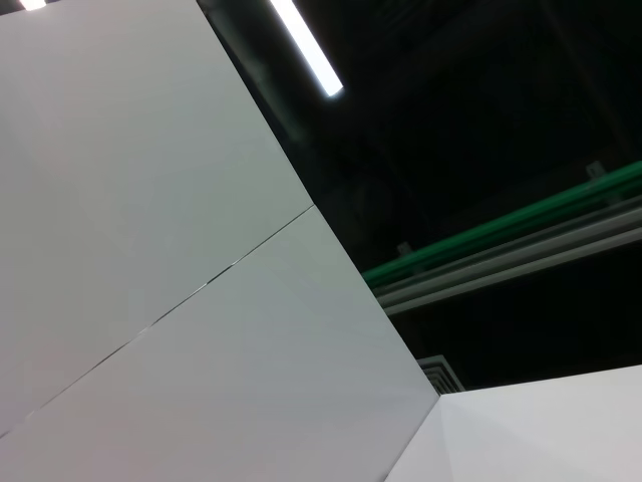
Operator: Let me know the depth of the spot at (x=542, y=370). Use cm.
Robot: 226.6cm
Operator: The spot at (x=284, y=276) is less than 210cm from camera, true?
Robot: yes
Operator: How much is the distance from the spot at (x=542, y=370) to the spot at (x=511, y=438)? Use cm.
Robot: 164.6cm
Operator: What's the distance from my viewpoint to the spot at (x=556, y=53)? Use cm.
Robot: 220.9cm
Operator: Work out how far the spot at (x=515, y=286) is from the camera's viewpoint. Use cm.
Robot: 224.2cm
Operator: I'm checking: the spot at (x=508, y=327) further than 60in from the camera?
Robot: yes
